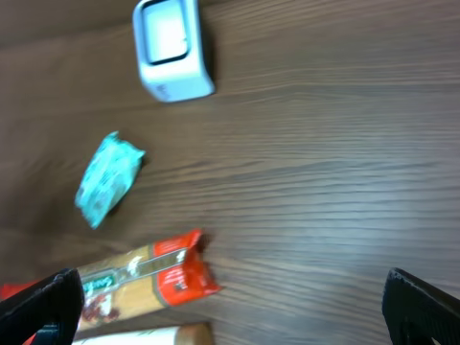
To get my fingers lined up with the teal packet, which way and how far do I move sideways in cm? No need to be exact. left 17 cm
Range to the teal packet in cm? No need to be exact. 44 cm
